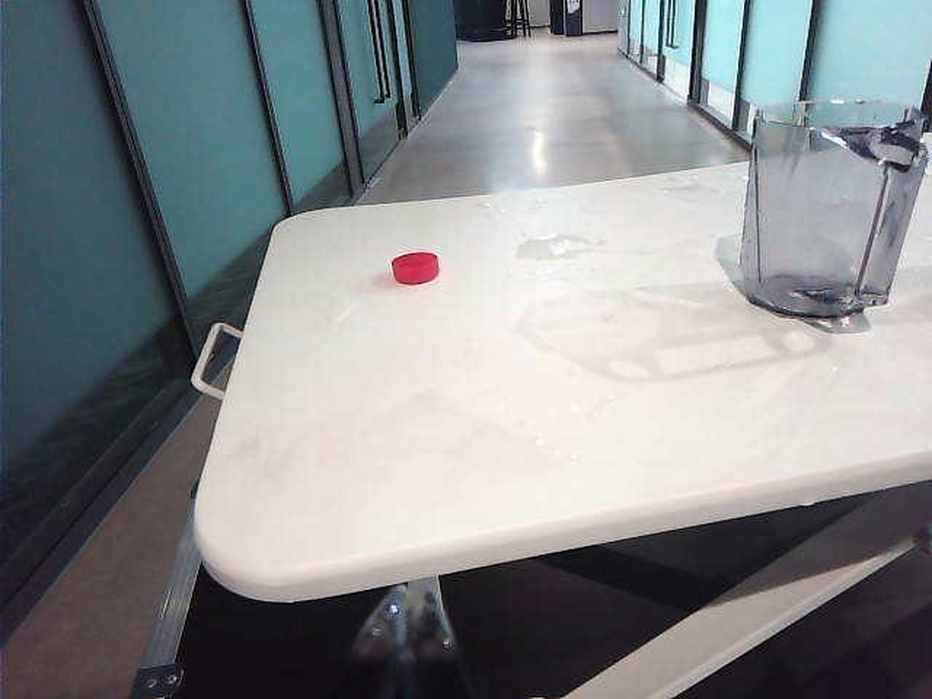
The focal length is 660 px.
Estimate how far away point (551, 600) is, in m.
0.579
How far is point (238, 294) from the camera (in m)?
2.257
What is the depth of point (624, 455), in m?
0.273
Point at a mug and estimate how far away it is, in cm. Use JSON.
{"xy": [830, 204], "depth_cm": 31.9}
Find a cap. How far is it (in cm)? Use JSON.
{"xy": [415, 265], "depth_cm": 45.5}
